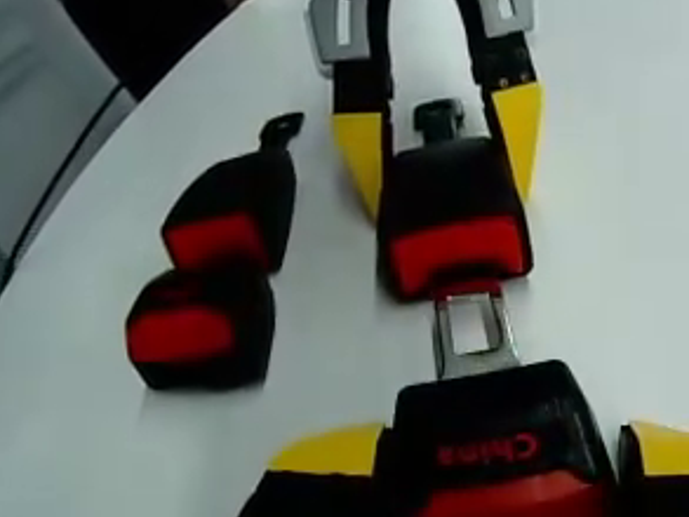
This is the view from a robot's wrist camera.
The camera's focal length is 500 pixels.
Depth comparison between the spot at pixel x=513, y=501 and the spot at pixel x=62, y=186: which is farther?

The spot at pixel x=62, y=186.

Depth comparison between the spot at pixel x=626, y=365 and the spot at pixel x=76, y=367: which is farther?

The spot at pixel x=76, y=367.

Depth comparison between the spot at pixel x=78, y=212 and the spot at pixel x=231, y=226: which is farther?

The spot at pixel x=78, y=212.

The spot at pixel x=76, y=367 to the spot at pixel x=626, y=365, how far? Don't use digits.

Twenty-two centimetres.

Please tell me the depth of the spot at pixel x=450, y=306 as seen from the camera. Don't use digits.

Sixteen centimetres.

